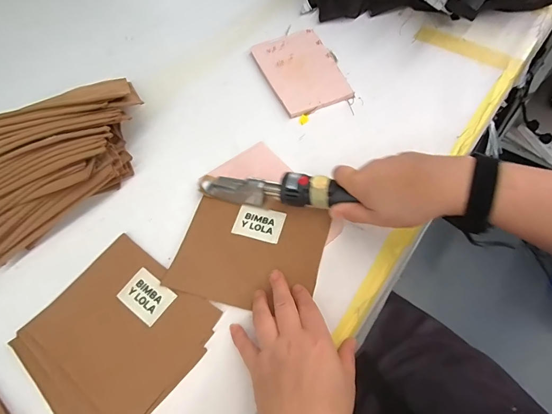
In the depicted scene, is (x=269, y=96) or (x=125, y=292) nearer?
(x=125, y=292)

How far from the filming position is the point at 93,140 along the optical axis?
16.68 inches

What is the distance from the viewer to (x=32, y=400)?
36.0 cm

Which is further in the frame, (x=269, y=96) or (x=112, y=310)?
(x=269, y=96)

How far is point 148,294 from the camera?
0.392 m

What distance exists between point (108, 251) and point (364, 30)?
1.750 feet

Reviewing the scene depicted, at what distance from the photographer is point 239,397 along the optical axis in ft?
1.122

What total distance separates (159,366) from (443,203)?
1.049ft

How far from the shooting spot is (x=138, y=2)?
0.736m

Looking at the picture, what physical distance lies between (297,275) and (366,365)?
247 millimetres

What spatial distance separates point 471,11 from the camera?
513mm

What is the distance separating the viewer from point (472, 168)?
0.270 m

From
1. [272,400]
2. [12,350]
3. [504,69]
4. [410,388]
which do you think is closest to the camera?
[272,400]

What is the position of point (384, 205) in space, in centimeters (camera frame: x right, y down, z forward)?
(10.4, -0.2, 31.3)

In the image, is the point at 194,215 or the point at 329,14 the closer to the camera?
the point at 194,215

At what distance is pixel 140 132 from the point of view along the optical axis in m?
0.524

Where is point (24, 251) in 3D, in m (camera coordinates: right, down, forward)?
(-0.308, 0.055, 0.445)

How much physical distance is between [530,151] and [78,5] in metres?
1.353

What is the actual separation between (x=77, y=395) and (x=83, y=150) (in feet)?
0.864

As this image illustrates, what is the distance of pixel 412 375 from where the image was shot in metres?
0.447

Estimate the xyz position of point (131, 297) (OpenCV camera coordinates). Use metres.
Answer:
(-0.160, 0.101, 0.393)

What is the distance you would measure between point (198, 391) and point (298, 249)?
0.176 m

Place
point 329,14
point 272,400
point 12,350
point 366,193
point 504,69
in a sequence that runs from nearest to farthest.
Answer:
point 272,400 < point 366,193 < point 12,350 < point 504,69 < point 329,14
